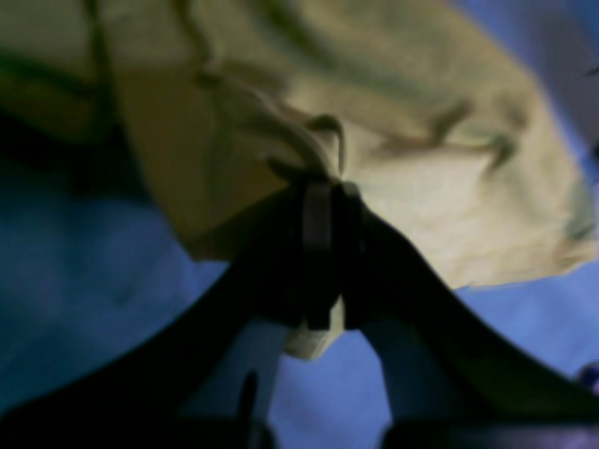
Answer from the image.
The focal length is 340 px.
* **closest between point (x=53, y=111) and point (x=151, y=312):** point (x=53, y=111)
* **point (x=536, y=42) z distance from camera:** 11 inches
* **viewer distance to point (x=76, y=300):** 8 inches
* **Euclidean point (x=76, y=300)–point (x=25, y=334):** 1 inch
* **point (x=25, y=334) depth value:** 7 inches
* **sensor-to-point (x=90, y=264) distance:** 8 inches
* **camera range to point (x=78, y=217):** 8 inches
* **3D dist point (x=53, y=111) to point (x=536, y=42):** 14 inches
